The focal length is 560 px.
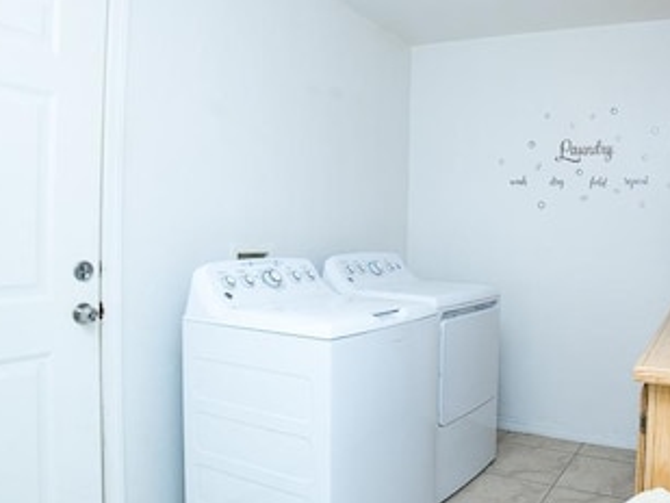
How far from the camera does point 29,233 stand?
6.24 feet

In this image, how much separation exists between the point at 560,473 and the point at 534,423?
0.54 metres

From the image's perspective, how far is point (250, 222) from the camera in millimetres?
2495

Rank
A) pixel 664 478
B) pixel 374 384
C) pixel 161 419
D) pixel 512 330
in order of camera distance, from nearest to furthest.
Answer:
1. pixel 664 478
2. pixel 374 384
3. pixel 161 419
4. pixel 512 330

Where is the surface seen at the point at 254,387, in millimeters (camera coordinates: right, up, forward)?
(-223, -428, 1884)

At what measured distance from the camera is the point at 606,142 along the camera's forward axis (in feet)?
9.08

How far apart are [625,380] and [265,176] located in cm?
211

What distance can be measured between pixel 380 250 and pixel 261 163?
1013 millimetres

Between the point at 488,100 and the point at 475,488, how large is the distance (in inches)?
83.4

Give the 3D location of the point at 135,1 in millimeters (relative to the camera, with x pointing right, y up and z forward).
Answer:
(-636, 854, 2091)

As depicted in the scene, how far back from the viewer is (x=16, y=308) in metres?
1.88

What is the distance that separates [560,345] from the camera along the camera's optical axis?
296 centimetres

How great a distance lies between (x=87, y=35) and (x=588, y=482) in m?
2.65

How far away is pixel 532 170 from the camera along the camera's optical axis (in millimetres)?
3023

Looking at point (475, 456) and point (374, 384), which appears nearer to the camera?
point (374, 384)

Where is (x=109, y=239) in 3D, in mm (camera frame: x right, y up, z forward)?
(-692, 42, 2053)

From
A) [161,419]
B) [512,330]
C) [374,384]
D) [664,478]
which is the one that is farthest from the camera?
[512,330]

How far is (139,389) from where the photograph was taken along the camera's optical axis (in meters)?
2.15

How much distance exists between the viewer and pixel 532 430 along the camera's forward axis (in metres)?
3.06

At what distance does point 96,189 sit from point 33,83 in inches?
13.7

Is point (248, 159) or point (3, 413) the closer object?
point (3, 413)

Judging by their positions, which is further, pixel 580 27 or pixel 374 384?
pixel 580 27

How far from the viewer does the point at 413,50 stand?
11.4ft
